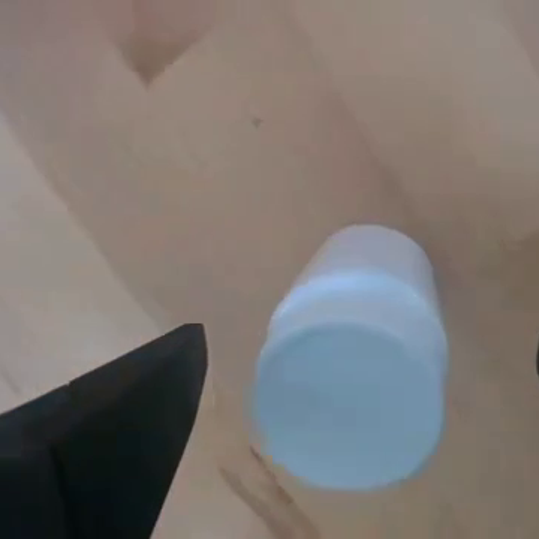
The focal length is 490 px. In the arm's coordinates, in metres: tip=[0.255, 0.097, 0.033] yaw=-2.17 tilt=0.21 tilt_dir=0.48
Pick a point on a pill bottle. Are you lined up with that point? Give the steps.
Pill bottle: at (355, 360)
Going straight down, the gripper lands at: (377, 352)
Error right in the picture ≈ -0.002 m
Error up in the picture ≈ 0.010 m
Picture right, in the arm's axes = (cos(yaw), sin(yaw)) = (cos(-2.17), sin(-2.17)) = (-0.564, -0.826)
Picture up, in the arm's axes = (-sin(yaw), cos(yaw)) = (0.826, -0.564)
Move = error right · picture right + error up · picture up = -0.002 · (-0.564, -0.826) + 0.010 · (0.826, -0.564) = (0.009, -0.004) m
New position = tip + move = (0.255, 0.097) + (0.009, -0.004) = (0.264, 0.093) m
Length of the move = √(0.009² + (-0.004)²) = 0.010 m
Lined up (within 0.02 m)? 0.010 < 0.02, so yes
